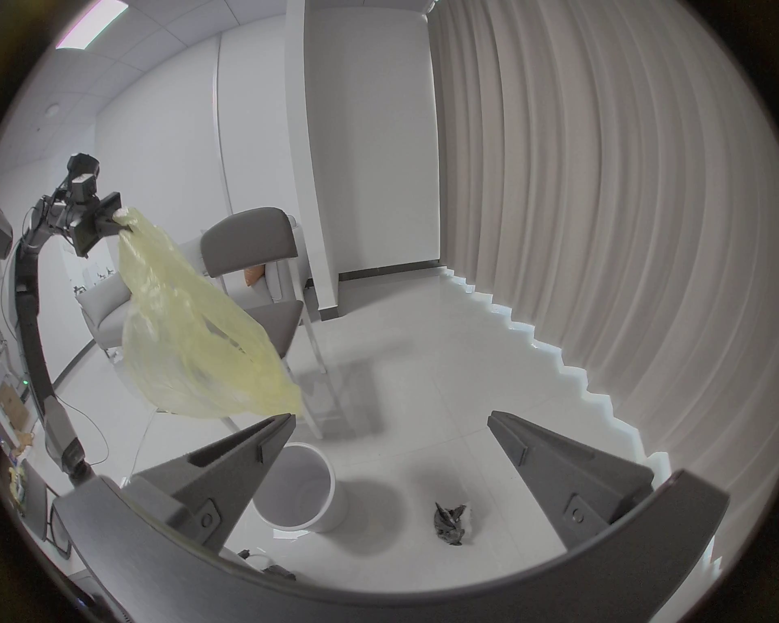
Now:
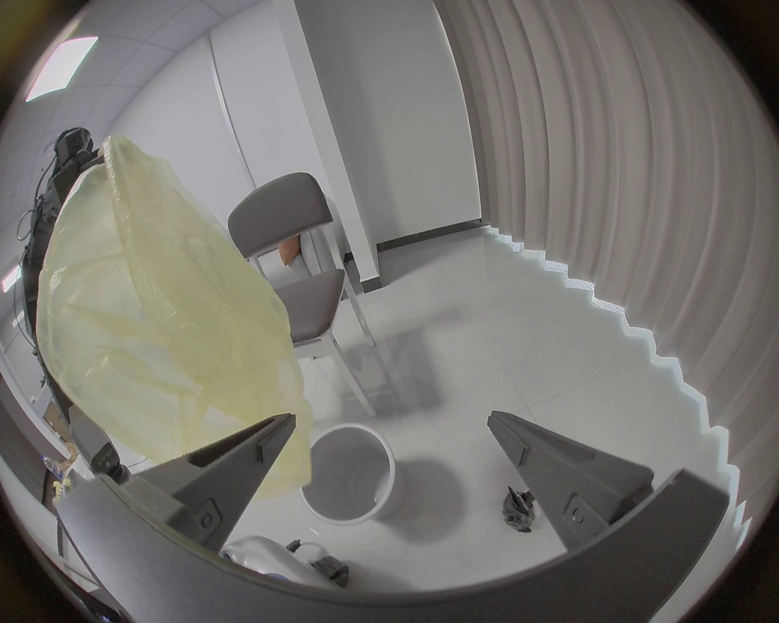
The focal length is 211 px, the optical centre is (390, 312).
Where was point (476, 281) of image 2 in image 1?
[426, 318]
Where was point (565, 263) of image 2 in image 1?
[509, 306]
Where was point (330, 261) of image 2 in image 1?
[291, 291]
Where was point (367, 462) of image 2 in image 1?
[313, 479]
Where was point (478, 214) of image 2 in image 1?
[437, 255]
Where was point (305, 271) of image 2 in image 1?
[267, 295]
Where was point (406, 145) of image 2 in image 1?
[378, 184]
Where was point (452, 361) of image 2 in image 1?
[396, 391]
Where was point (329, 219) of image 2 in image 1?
[294, 254]
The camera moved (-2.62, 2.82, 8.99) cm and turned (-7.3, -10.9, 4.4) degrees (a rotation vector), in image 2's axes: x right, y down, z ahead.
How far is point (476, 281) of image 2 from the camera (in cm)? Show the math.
Same point in image 1: (426, 318)
Lens distortion: small
With the camera's turn undone = (426, 318) rotated by (7.3, 10.9, -4.4) degrees = (469, 286)
Shift in x = 469 - 476 = -7 px, too small to triangulate
Depth ≈ 123.1 cm
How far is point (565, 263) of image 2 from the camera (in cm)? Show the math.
Same point in image 1: (509, 306)
Lens distortion: too large to triangulate
Depth ≈ 103.4 cm
